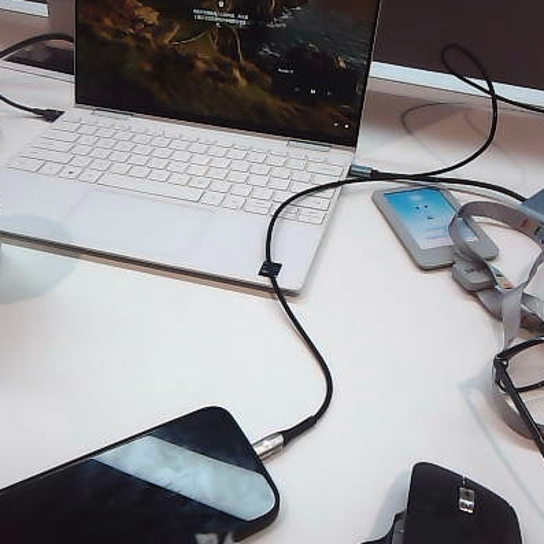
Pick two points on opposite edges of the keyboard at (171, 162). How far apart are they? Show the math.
Real span ≈ 27.9 cm
Endpoints: (33, 142), (320, 184)
Span in pixels = √((320 − 33)² + (184 − 142)²) = 290 px
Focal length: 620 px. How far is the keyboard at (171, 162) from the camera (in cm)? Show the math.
Distance = focal length × real span ÷ span in pixels = 620 × 27.9 ÷ 290 = 59.6 cm
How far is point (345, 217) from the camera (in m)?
0.529
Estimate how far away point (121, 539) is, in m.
0.310
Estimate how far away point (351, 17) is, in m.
0.559
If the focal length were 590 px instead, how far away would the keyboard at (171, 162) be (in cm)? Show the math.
Distance = focal length × real span ÷ span in pixels = 590 × 27.9 ÷ 290 = 56.8 cm
